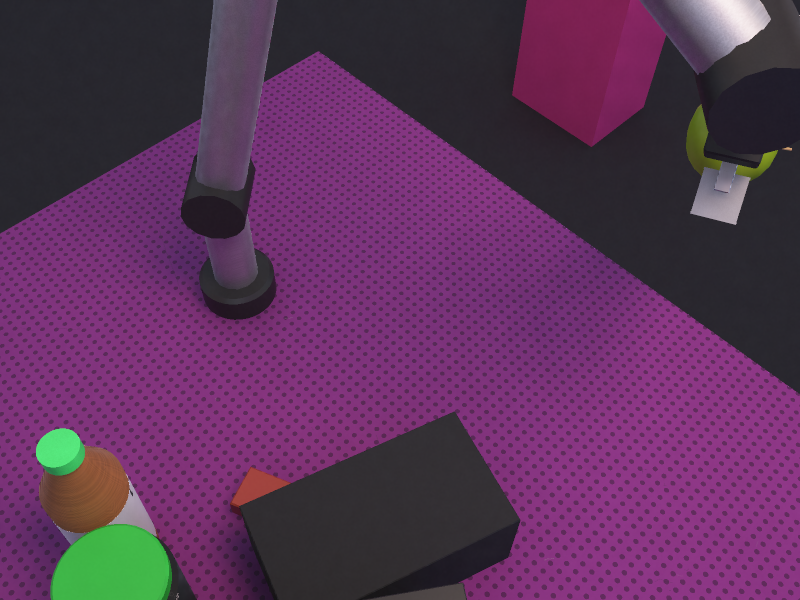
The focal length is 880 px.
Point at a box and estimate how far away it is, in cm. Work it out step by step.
Pixel: (385, 520)
Edges: (266, 580), (495, 479)
Apparent size = √((495 - 266)² + (580 - 479)²) = 250 px
True size ≈ 19.8 cm
Depth = focal length × true size / apparent size = 880 × 19.8 / 250 = 69.7 cm
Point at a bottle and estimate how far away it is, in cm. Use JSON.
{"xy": [86, 487], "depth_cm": 63.1}
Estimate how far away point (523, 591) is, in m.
0.753
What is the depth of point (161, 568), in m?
0.626
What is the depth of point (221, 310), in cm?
90.1
